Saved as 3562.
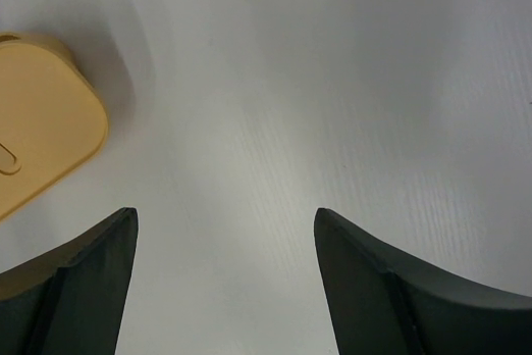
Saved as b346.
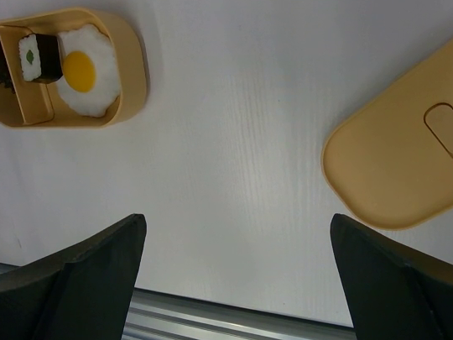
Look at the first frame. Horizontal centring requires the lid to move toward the right.
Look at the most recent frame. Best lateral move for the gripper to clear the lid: left.
